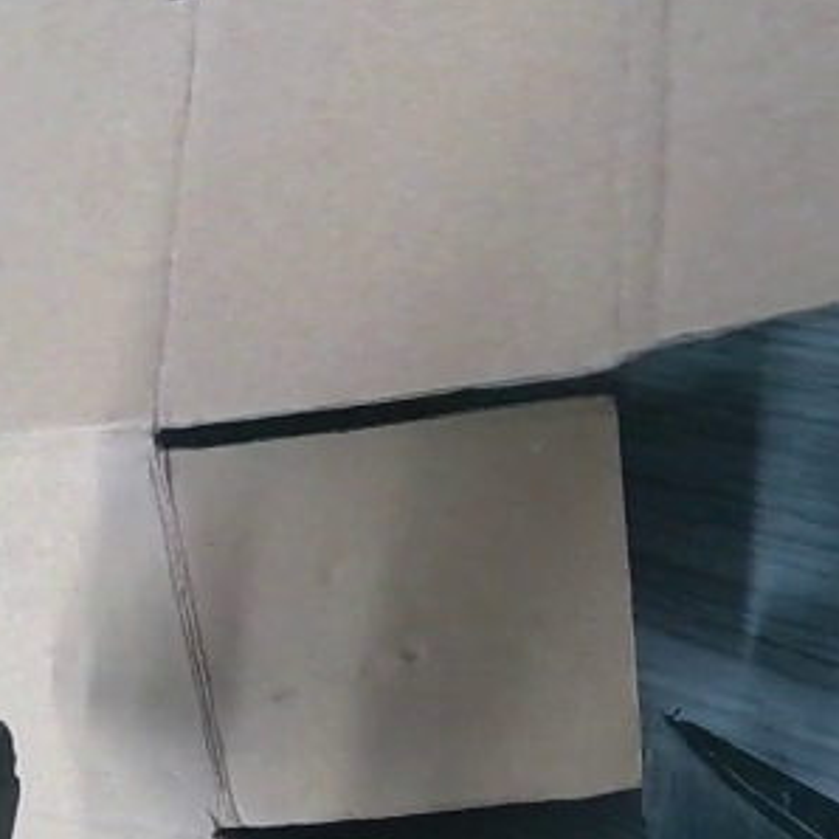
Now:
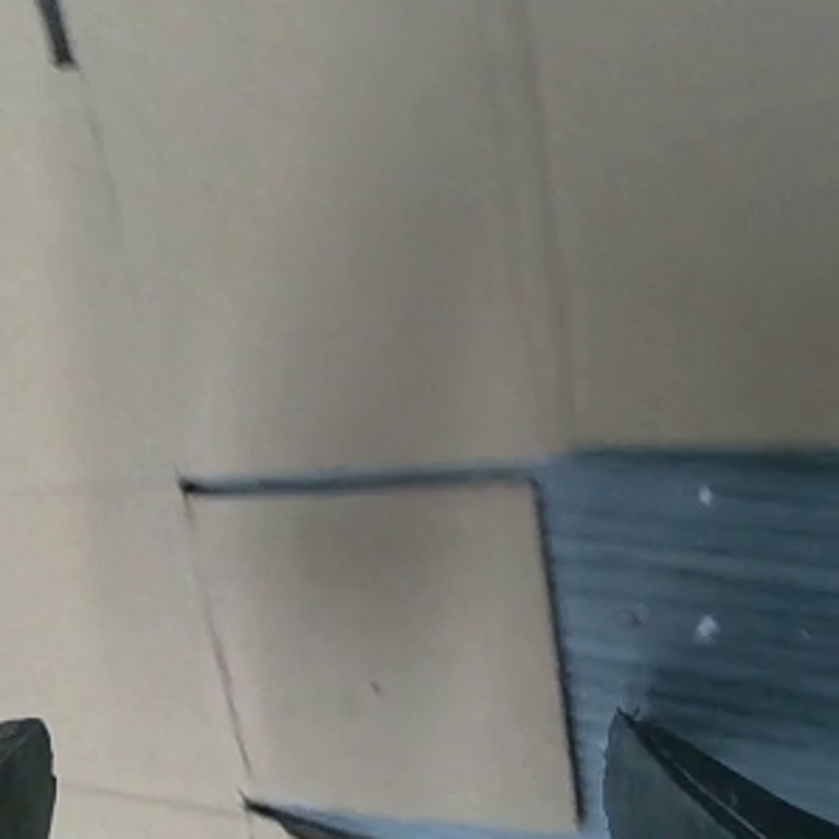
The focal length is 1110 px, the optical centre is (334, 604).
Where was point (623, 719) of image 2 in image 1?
on the gripper
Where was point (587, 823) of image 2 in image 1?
out of view
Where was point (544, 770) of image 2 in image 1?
out of view
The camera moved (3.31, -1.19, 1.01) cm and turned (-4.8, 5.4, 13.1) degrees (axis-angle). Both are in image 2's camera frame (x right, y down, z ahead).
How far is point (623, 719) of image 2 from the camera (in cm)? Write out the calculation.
In image 1: it moves with the camera, so can't triangulate
Depth ≈ 14.4 cm
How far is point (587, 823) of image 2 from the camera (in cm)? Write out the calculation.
In image 1: out of view, so can't triangulate
Depth ≈ 16.1 cm
